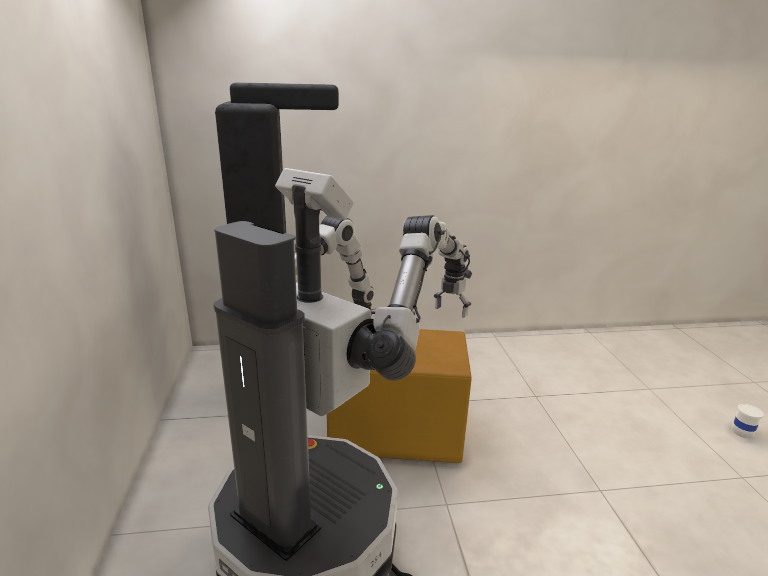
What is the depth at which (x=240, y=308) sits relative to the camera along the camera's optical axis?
3.682ft

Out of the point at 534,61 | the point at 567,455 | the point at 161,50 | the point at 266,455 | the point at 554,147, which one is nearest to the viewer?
the point at 266,455

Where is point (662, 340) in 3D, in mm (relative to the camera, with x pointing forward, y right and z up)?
(2983, 1672, -315)

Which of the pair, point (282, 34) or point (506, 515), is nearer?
point (506, 515)

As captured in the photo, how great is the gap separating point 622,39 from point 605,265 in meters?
1.205

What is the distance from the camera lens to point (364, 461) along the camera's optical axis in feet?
5.411

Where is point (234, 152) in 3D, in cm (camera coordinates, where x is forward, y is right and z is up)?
(183.2, -55.1, 50.0)

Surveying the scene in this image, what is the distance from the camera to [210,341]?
2796 mm

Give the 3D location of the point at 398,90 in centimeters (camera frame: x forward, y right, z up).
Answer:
(239.6, 7.0, 95.3)

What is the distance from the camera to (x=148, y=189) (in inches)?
84.11

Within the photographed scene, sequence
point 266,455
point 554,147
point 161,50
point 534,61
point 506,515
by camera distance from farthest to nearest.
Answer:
1. point 554,147
2. point 534,61
3. point 161,50
4. point 506,515
5. point 266,455

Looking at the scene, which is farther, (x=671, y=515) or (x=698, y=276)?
(x=698, y=276)

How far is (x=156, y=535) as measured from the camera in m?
1.663

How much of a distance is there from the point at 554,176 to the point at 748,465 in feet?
5.189

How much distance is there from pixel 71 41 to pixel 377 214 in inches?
58.88

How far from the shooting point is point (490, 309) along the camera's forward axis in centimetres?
295.5

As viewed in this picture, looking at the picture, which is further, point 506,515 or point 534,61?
point 534,61

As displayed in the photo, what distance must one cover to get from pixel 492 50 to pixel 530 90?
0.913 ft

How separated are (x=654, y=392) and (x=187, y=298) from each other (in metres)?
2.465

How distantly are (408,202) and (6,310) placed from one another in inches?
73.16

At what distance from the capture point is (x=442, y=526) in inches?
67.85

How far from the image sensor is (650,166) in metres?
2.726

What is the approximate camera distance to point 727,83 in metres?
2.597
